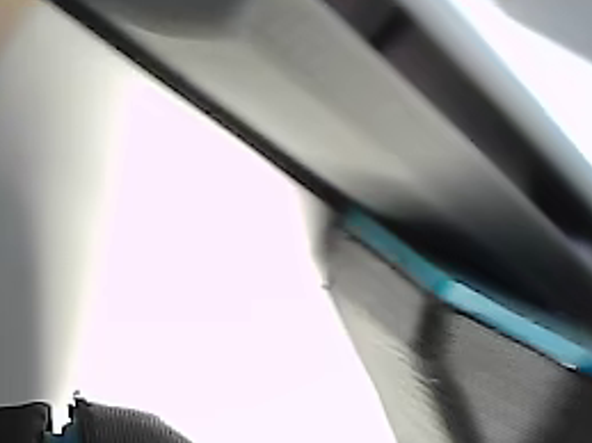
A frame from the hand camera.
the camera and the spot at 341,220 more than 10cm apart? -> yes
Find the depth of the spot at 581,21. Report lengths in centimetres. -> 31.9cm
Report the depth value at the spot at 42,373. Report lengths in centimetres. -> 13.4cm
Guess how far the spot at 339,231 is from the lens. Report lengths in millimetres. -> 151mm
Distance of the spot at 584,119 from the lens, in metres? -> 0.380m
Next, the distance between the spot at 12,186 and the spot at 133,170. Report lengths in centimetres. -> 1.2cm
